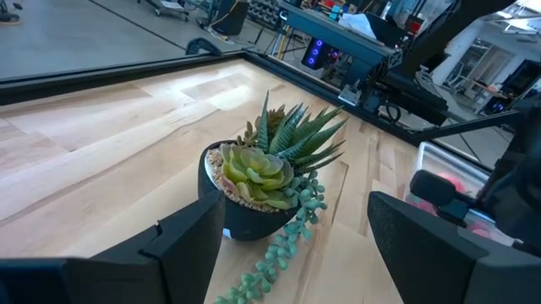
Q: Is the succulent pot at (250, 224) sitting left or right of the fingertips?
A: Looks like left.
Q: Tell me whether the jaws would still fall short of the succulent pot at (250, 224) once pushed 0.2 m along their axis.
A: no
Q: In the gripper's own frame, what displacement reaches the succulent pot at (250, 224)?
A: Move 0.028 m left, 0.072 m down and 0.091 m forward.
